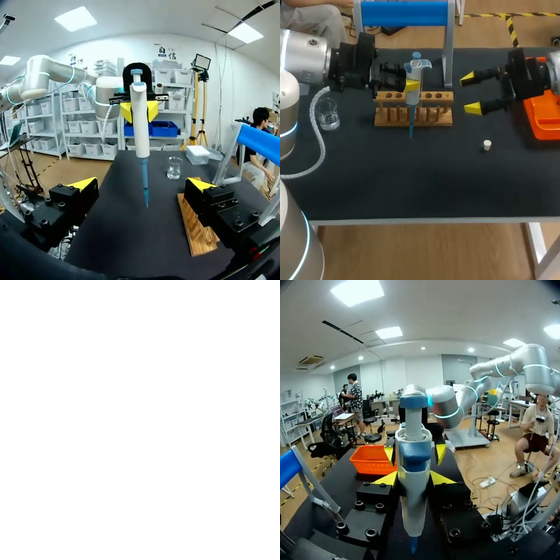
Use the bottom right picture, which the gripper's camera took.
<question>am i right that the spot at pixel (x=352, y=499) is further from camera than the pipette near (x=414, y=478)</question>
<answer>Yes</answer>
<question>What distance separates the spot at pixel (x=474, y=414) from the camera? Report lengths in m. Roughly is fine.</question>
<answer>2.29m</answer>
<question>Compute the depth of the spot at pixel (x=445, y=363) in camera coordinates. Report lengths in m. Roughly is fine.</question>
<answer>4.91m</answer>
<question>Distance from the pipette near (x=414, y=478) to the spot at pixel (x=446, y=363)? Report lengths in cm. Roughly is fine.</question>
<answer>556cm</answer>
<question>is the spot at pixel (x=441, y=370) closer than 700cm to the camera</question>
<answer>Yes</answer>
